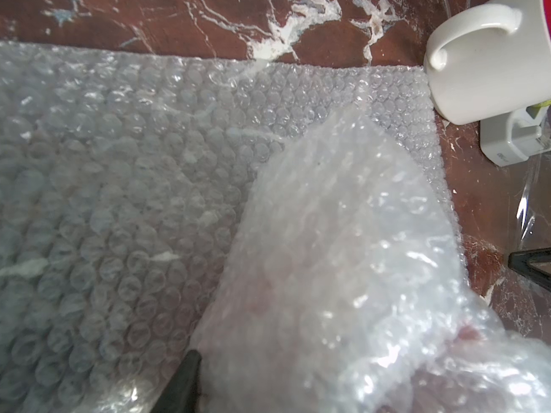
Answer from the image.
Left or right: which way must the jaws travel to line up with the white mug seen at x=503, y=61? right
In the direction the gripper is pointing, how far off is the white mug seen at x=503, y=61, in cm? 16.3
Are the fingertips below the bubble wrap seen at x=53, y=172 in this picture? yes
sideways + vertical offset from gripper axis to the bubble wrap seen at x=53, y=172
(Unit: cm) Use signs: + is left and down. 8.1, -4.6
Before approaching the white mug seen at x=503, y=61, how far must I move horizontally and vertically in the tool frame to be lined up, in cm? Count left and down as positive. -17.9, -8.0
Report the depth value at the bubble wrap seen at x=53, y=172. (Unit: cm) 11.3
